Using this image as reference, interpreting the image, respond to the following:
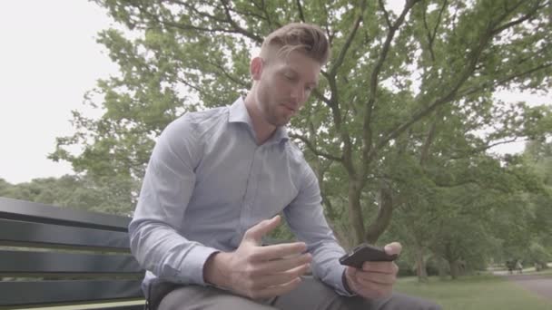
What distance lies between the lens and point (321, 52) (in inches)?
71.9

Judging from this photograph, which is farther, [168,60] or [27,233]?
[168,60]

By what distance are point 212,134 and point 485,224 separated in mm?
25631

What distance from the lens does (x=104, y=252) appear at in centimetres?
202

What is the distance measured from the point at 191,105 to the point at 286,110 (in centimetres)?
968

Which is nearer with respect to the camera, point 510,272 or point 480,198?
point 480,198

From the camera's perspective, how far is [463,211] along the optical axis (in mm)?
16078

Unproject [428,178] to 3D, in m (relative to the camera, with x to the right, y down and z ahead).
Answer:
(3.94, 0.60, 9.74)

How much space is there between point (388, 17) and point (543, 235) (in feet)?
77.8

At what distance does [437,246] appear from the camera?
3259 centimetres

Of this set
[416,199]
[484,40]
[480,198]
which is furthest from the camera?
[480,198]

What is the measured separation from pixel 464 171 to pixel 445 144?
1.01 metres

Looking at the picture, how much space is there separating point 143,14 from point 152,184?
653 cm

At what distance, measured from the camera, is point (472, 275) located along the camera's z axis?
4369cm

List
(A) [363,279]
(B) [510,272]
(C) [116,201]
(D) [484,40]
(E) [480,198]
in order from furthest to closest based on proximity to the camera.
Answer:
(B) [510,272], (C) [116,201], (E) [480,198], (D) [484,40], (A) [363,279]

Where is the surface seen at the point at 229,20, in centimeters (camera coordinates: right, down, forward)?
(-86, -249, 696)

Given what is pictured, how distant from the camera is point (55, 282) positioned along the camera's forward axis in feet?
5.42

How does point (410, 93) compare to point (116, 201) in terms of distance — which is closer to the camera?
point (410, 93)

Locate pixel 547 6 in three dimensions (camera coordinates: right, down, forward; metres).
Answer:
(4.88, -2.67, 6.80)

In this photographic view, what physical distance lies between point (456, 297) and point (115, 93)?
1498cm

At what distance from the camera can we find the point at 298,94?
1.79m

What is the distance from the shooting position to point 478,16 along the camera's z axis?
6535 mm

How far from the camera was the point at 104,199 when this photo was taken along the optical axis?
31344mm
